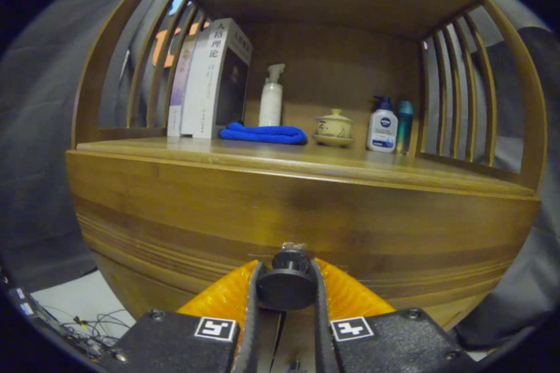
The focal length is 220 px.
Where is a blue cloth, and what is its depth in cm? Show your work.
Location: (282, 135)
Opposite edges: (222, 130), (306, 136)
Size in pixels = √((306 − 222)² + (136 − 130)²) = 84 px
True size ≈ 13.9 cm
Distance from the camera = focal length × true size ÷ size in pixels = 220 × 13.9 ÷ 84 = 36.4 cm
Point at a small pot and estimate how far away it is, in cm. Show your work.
Location: (333, 125)
Opposite edges: (317, 120), (352, 125)
Size in pixels = √((352 − 317)² + (125 − 120)²) = 35 px
True size ≈ 6.7 cm
Distance from the camera = focal length × true size ÷ size in pixels = 220 × 6.7 ÷ 35 = 42.1 cm
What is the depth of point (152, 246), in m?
0.16
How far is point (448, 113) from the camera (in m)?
0.33
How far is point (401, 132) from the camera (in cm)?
43.8
